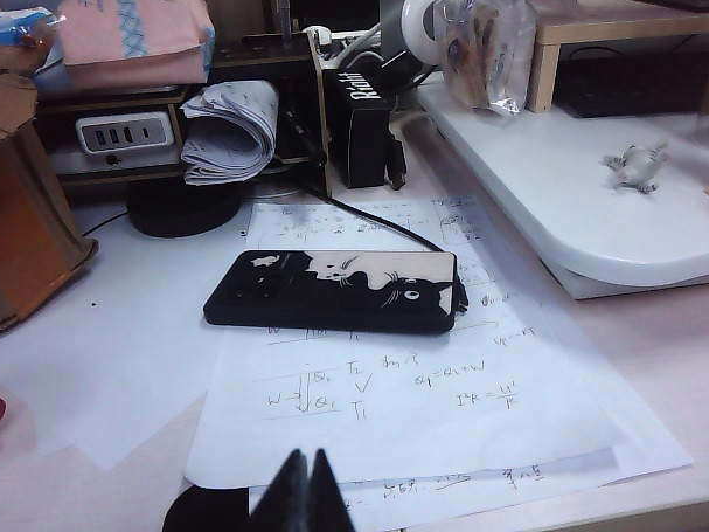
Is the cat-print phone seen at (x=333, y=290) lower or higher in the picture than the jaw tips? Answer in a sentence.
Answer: The cat-print phone seen at (x=333, y=290) is higher in the picture.
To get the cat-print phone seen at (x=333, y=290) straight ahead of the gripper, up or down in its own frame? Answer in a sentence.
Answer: To aim directly at the cat-print phone seen at (x=333, y=290), the end effector must shift, in its own frame, down.
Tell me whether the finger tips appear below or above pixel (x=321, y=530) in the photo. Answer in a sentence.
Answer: The finger tips appear above pixel (x=321, y=530) in the photo.
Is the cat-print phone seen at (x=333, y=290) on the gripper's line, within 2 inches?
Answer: no
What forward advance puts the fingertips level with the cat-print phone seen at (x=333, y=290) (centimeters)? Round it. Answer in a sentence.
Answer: Only counting the approach direction, the cat-print phone seen at (x=333, y=290) is forward of the fingertip plane by 23 centimeters.
